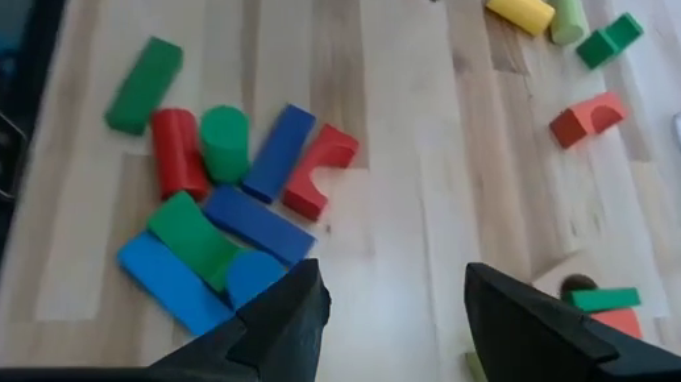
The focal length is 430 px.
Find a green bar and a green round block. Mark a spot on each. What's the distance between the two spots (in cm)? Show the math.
Green bar: at (145, 86), depth ≈ 29.9 cm
Green round block: at (224, 124), depth ≈ 25.5 cm
Offset in the image plane ≈ 7.8 cm
Depth offset = 29.9 - 25.5 = 4.4 cm
Distance = √(offset in the image plane² + depth offset²) = √(7.8² + 4.4²) = 9.0 cm
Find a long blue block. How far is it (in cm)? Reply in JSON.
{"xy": [274, 165], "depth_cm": 30.4}
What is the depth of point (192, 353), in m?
0.061
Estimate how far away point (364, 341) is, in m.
0.291
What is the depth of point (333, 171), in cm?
32.9
